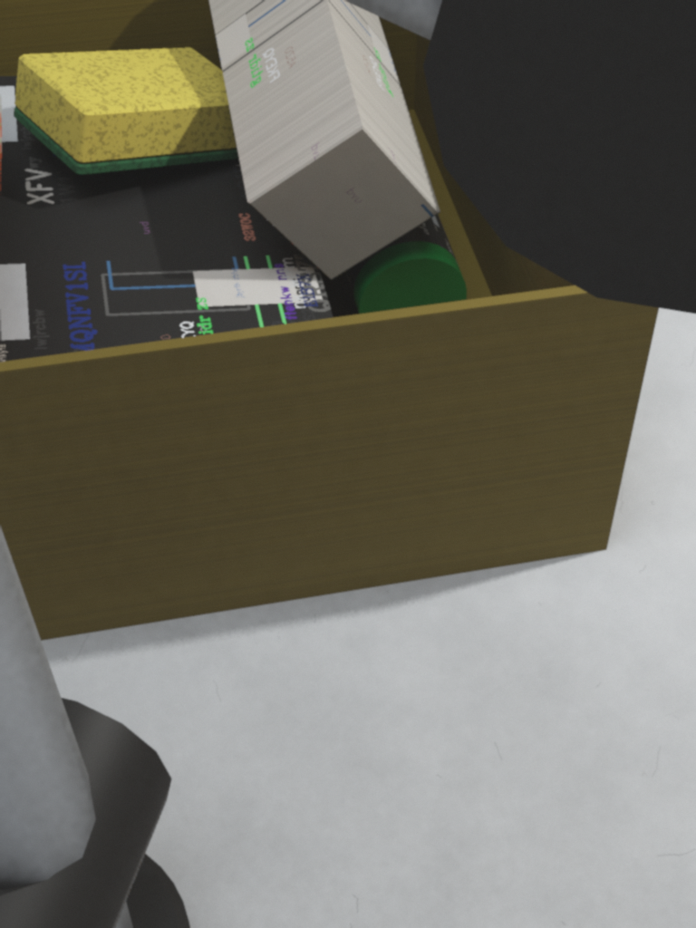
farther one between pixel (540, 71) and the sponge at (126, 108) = sponge at (126, 108)
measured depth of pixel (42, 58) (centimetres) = 73.9
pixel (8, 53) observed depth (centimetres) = 84.6
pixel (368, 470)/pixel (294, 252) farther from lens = pixel (294, 252)
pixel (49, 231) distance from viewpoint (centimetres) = 72.6
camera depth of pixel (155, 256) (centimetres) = 72.1
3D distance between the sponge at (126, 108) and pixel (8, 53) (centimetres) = 17.7
